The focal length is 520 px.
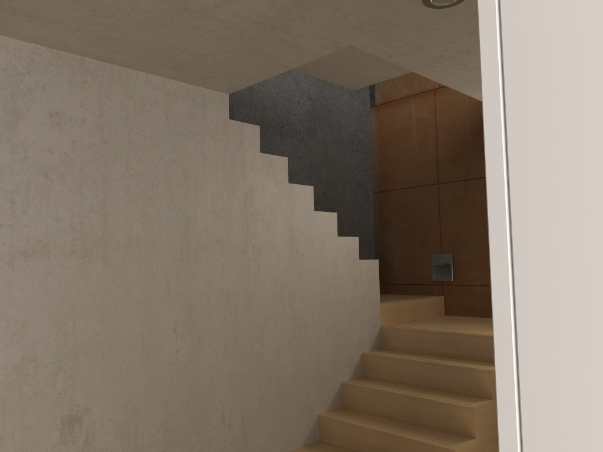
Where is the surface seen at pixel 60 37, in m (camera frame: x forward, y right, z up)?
(2.43, -1.12, 0.88)

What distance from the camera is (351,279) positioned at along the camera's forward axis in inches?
158

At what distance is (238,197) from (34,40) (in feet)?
4.55

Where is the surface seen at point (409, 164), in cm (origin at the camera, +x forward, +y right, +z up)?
(528, 109, 62)

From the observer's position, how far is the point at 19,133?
95.2 inches

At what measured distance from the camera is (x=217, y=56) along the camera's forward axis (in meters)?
2.69

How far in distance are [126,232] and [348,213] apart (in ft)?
9.52

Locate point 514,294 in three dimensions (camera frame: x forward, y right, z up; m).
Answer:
(0.46, 0.19, -0.06)

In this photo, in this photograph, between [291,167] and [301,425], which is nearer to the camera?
[301,425]

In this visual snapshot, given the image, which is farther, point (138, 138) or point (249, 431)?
point (249, 431)

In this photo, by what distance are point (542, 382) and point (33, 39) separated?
2.67 m

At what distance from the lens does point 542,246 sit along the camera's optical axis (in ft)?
1.47

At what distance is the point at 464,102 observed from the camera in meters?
4.87

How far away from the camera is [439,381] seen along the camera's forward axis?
11.7 feet

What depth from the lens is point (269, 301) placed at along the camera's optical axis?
3.43 m

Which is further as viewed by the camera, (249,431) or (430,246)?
(430,246)

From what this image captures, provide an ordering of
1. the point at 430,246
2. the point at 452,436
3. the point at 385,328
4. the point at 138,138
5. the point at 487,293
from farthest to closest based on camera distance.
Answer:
the point at 430,246
the point at 487,293
the point at 385,328
the point at 452,436
the point at 138,138

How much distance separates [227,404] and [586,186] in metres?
3.00

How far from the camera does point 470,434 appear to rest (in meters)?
3.13

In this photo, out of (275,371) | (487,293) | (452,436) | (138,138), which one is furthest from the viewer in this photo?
(487,293)

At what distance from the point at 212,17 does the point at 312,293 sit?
2056 mm

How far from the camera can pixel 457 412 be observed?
10.5 feet

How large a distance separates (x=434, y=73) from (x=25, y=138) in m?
2.18
